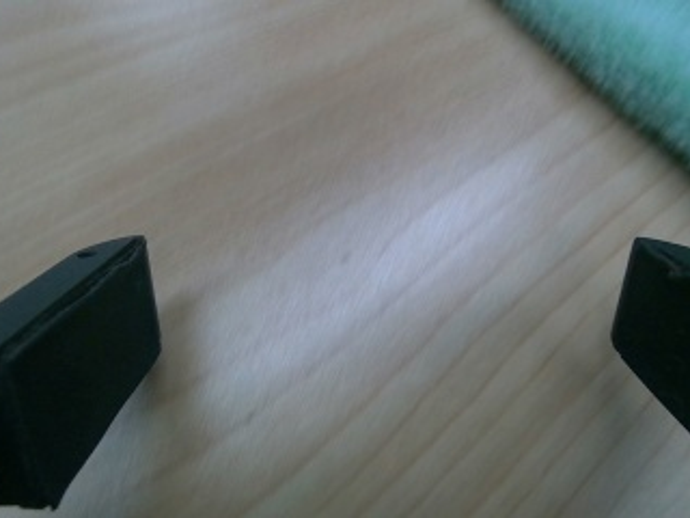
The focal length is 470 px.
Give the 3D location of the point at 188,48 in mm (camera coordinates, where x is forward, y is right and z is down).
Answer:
(133, -44, -59)

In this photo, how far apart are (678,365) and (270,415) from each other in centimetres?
7.3

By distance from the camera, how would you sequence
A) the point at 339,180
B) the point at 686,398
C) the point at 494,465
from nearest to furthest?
1. the point at 686,398
2. the point at 494,465
3. the point at 339,180

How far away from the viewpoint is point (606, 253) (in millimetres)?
112

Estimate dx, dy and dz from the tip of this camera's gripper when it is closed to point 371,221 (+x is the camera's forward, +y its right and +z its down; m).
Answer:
(0.002, -0.006, -0.011)

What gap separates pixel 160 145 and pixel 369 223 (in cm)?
5.7

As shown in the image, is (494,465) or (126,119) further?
(126,119)

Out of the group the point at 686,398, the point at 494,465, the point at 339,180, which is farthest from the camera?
the point at 339,180

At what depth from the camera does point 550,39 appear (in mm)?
137

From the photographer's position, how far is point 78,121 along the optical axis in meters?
0.122

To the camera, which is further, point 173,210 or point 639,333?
point 173,210

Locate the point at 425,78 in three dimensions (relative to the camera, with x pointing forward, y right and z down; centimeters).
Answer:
(13.1, 2.3, -5.1)

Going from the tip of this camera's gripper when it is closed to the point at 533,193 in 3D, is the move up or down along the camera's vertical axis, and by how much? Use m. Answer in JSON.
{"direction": "up", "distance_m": 0.019}

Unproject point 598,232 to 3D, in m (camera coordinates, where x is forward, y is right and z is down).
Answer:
(0.114, 0.063, -0.007)

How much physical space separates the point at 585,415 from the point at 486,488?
0.027 meters

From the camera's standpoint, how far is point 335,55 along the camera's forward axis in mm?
134

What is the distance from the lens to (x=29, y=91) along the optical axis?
12.5cm

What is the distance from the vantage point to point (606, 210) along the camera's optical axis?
11.7cm

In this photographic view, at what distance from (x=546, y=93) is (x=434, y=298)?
71 millimetres

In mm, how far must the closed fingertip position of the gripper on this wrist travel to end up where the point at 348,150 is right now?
34

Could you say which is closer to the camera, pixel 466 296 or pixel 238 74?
pixel 466 296

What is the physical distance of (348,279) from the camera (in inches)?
4.22

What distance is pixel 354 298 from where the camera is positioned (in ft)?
0.347

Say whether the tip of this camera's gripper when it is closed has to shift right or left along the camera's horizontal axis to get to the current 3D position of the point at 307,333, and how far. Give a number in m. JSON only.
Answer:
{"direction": "left", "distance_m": 0.021}

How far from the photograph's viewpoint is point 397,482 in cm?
9.1

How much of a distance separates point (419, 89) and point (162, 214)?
0.076m
